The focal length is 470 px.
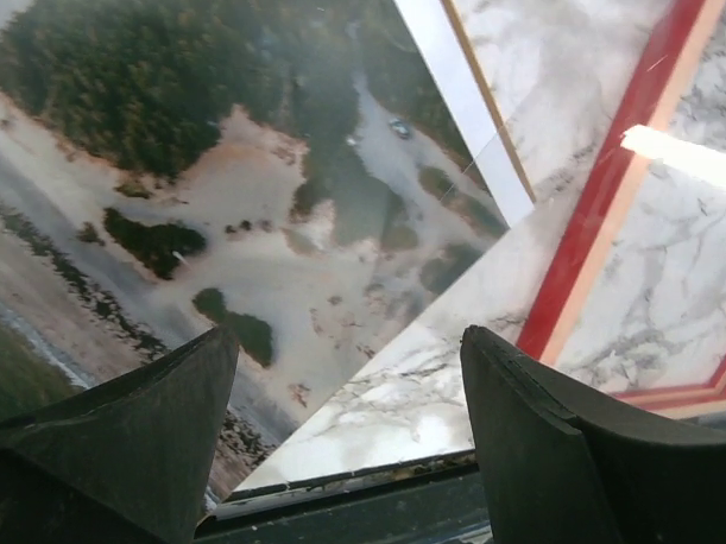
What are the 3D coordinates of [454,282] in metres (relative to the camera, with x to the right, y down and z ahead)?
(0.045, 0.005, 0.230)

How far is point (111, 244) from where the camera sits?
15.6 centimetres

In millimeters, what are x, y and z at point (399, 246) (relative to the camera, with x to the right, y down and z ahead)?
(17, -11, 209)

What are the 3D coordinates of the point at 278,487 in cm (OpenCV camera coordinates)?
(-4.5, 11.5, 24.6)

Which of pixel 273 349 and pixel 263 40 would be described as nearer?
pixel 263 40

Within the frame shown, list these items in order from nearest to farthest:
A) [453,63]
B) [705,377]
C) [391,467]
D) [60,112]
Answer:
1. [60,112]
2. [453,63]
3. [391,467]
4. [705,377]

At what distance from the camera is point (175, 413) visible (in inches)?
3.94

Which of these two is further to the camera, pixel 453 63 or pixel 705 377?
pixel 705 377

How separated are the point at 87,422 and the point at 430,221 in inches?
6.39

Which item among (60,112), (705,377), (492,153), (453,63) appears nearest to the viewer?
(60,112)

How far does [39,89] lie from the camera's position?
0.431 feet

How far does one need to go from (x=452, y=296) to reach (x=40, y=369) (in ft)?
0.594

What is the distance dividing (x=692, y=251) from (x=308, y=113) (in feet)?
1.042

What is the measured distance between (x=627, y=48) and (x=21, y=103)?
0.255 metres

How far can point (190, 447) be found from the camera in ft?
0.355

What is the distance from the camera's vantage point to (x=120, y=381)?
9.6 cm

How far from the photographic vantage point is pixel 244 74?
6.00 inches

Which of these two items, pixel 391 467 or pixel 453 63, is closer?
pixel 453 63

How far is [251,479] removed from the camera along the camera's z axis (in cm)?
23.4

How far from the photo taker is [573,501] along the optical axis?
0.069 metres

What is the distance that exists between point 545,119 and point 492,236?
2.43 inches

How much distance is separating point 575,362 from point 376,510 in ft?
0.565

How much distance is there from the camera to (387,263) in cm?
20.9
